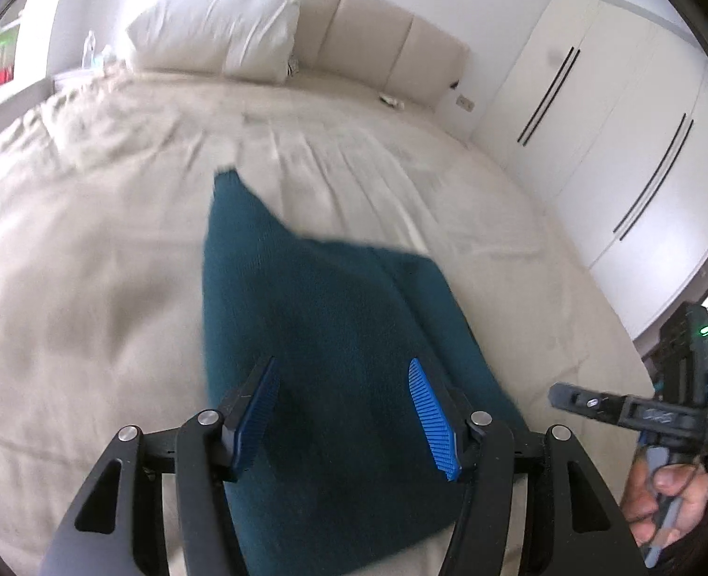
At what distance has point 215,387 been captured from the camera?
0.131 m

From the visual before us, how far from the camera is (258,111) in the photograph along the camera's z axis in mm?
529

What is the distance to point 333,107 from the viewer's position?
767 mm

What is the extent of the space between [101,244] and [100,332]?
3.60 inches

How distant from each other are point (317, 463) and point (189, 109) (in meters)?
0.617

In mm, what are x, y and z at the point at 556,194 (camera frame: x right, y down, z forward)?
(1329, -605, 1475)

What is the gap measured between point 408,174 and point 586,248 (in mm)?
1502

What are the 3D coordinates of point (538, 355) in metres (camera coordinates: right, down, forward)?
(0.252, 0.092, 0.330)

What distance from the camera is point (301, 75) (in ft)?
3.389

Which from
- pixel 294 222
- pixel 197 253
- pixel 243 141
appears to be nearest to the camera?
pixel 197 253

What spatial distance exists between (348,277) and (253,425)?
15.8 cm

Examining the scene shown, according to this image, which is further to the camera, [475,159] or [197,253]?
[475,159]

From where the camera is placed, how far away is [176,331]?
0.578ft

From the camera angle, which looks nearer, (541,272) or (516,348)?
(516,348)

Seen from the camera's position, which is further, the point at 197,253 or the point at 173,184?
the point at 173,184

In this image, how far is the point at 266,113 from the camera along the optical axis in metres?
0.534

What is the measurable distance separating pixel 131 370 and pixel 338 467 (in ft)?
0.468

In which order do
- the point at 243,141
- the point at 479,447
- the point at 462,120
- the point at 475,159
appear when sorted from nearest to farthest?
the point at 479,447
the point at 243,141
the point at 475,159
the point at 462,120

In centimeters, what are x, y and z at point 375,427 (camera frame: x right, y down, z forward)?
(1.3, 8.2, 15.6)

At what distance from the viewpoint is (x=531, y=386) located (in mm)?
283

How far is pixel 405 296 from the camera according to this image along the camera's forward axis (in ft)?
0.850

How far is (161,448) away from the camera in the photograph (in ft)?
0.195

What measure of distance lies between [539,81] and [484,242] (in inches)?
81.77
